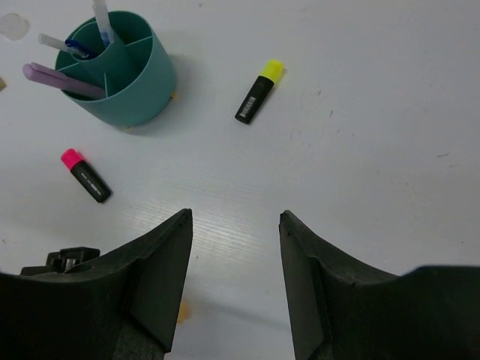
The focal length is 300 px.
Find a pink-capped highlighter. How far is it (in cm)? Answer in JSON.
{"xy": [84, 172], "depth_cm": 43.8}
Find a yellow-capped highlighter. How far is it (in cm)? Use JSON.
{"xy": [271, 75], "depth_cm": 42.9}
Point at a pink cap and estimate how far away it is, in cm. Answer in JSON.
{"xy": [70, 157], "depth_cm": 44.9}
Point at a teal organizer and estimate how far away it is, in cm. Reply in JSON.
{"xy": [139, 101], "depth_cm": 39.9}
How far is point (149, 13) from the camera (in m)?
0.534
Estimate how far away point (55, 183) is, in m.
0.459
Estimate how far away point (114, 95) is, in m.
0.369
